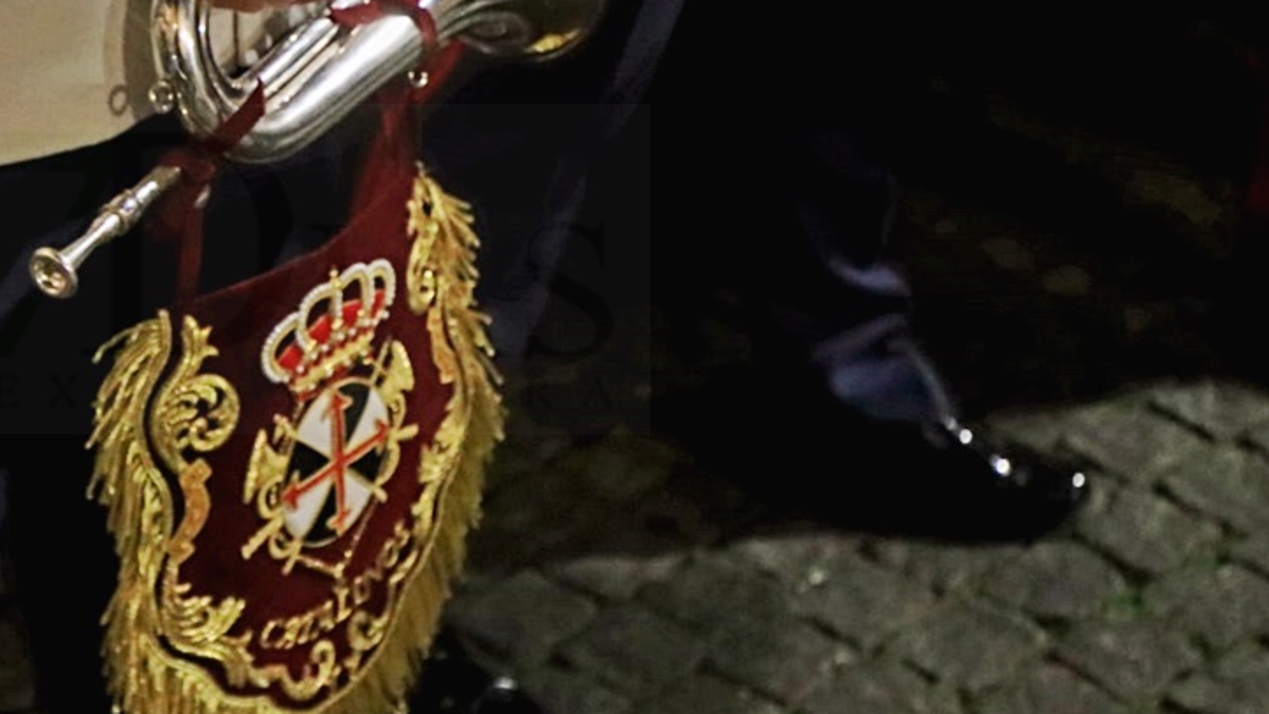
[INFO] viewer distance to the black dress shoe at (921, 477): 8.3 ft.
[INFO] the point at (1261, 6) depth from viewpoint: 10.0 ft.
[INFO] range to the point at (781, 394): 8.5 ft.
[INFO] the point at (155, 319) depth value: 5.9 ft.
